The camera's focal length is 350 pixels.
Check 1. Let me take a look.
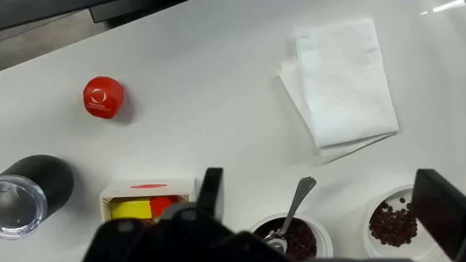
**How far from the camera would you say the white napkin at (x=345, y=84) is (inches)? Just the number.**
21.3

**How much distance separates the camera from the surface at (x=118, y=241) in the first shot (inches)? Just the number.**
4.0

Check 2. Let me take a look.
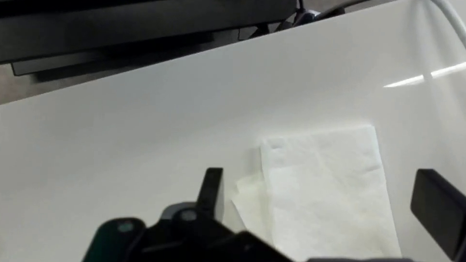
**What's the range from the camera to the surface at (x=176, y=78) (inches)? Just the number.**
13.2

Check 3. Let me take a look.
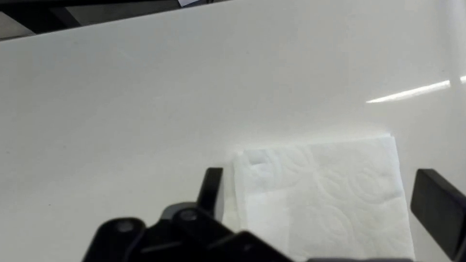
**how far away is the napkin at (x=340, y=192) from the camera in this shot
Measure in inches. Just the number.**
9.8

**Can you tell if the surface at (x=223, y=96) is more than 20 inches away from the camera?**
No.

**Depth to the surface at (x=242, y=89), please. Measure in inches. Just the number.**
9.4

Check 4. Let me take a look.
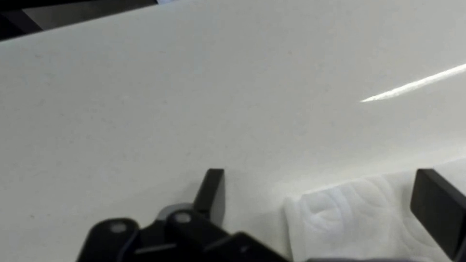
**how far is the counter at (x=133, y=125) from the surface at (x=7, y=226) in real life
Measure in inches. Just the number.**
2.4

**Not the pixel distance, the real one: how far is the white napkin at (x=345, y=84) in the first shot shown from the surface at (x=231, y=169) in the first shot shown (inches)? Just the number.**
8.8

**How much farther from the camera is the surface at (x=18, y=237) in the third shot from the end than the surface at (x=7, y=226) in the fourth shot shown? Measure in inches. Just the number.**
7.3

